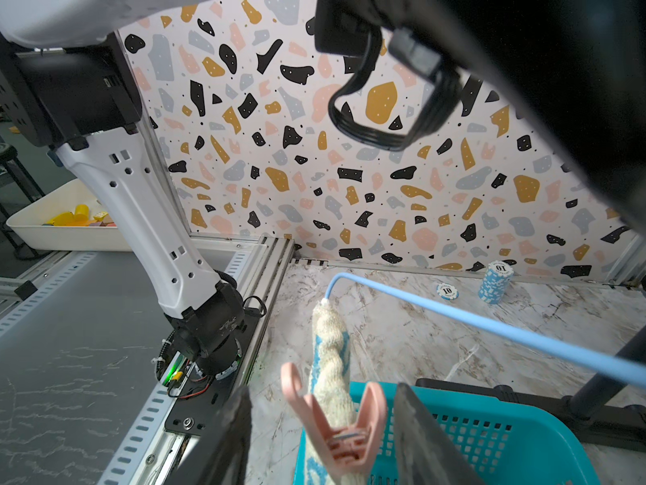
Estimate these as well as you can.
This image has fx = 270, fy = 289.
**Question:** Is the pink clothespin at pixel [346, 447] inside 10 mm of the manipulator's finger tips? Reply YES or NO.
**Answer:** NO

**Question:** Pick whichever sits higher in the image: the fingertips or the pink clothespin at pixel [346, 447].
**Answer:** the fingertips

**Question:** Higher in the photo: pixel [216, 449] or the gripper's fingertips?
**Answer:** the gripper's fingertips

